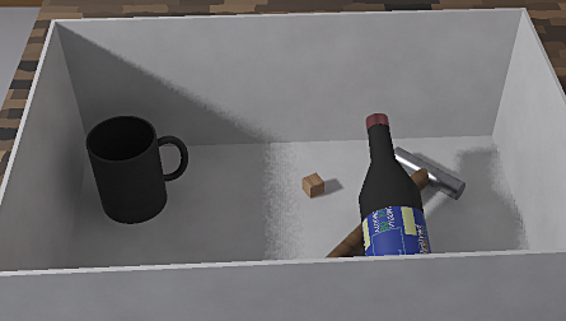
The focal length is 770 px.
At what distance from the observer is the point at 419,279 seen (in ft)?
2.347

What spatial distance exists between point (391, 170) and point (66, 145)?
417 millimetres

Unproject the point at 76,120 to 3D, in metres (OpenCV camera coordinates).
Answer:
(-0.280, -0.054, 1.058)

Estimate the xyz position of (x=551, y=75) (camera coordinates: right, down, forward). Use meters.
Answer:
(0.312, -0.098, 0.885)

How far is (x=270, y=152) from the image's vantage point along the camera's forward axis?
111.2cm

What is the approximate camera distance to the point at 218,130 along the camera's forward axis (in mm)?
1105

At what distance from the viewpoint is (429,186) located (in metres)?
1.058

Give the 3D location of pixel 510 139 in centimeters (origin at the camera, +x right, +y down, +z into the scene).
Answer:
(31.2, -2.9, 104.3)

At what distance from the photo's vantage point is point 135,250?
0.985 metres

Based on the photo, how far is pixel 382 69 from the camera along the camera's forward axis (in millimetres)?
1039

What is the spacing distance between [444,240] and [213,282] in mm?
394

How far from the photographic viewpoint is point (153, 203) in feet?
3.310

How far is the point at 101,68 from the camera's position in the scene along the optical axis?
3.354ft

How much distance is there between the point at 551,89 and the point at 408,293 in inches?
12.78

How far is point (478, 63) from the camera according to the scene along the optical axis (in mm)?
1037
